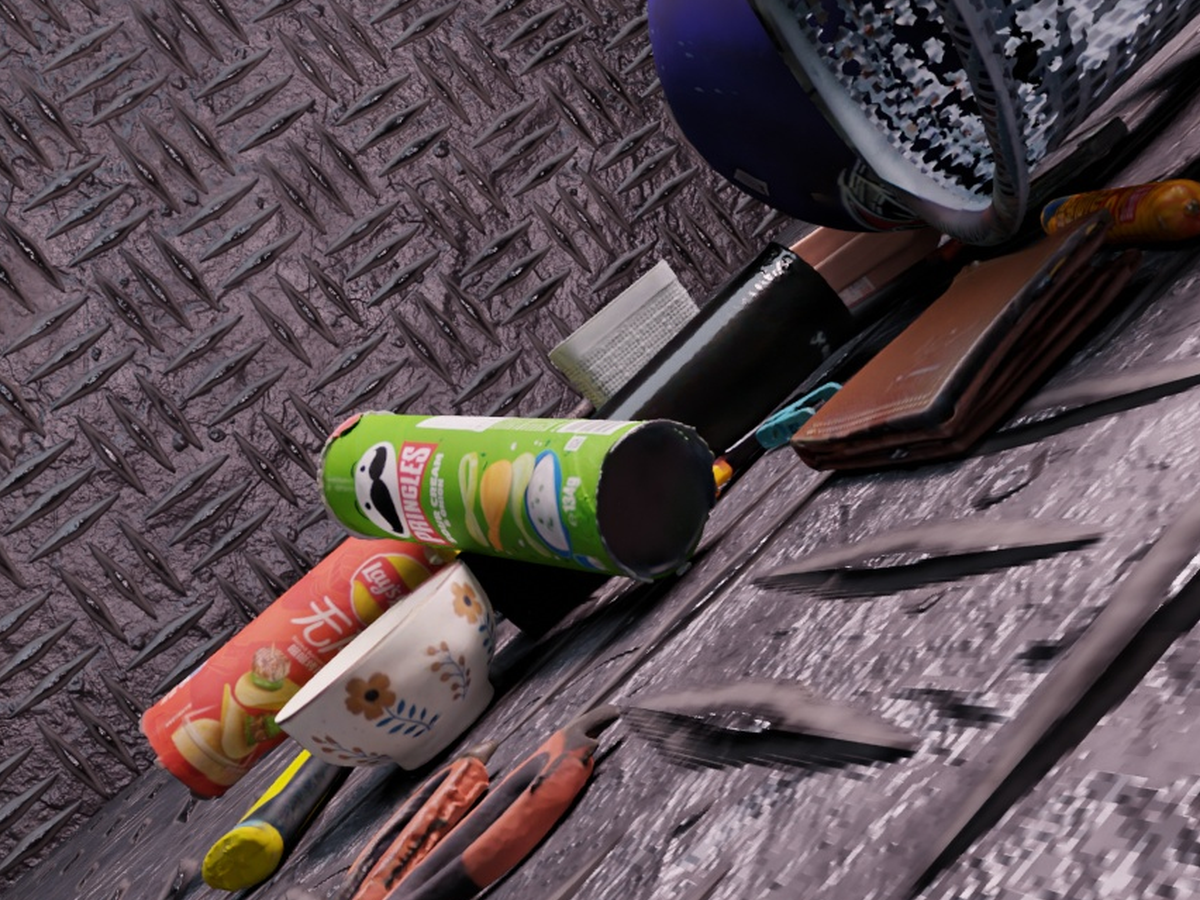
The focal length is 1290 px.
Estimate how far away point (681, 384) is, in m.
0.68
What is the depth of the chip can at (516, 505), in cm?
62.5
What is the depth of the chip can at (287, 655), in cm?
77.0
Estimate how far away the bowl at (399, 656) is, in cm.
61.5
